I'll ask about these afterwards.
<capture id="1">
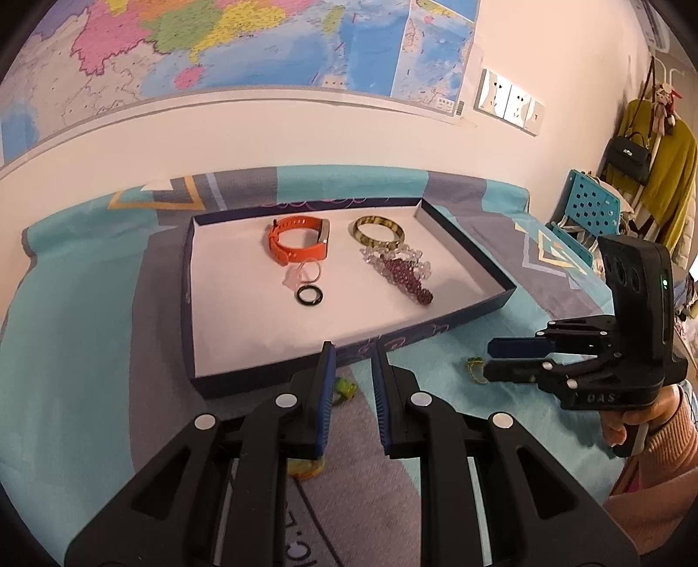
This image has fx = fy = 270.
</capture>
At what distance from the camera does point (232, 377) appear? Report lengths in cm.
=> 13.7 cm.
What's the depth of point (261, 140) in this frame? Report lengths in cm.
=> 30.0 cm.
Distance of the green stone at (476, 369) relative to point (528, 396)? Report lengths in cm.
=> 6.0 cm.
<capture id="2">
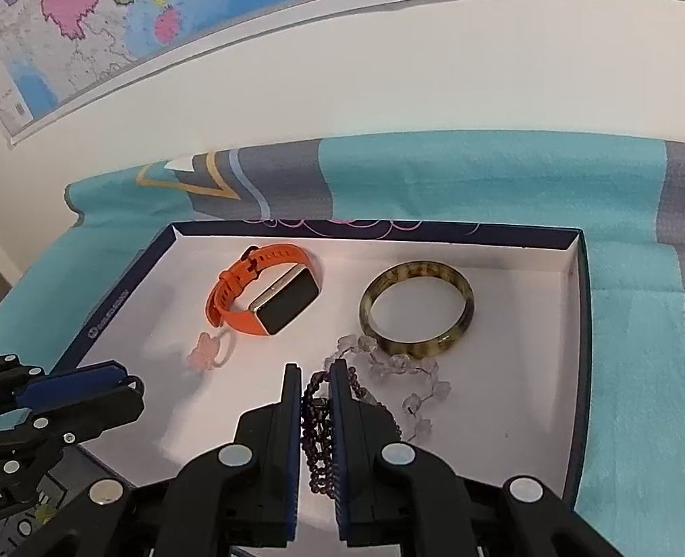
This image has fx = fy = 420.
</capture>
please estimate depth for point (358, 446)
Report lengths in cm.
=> 8.3 cm.
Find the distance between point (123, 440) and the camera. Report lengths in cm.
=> 20.8 cm.
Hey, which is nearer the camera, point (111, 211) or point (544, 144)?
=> Point (544, 144).
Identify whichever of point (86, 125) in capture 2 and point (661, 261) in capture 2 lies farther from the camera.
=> Point (86, 125) in capture 2.
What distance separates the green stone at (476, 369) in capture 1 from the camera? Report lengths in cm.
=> 19.8 cm.
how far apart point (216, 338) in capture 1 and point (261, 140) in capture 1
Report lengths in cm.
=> 25.6 cm.
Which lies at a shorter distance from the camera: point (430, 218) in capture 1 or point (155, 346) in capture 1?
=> Point (155, 346) in capture 1.
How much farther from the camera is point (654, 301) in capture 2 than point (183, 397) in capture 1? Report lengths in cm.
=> 3.1 cm.
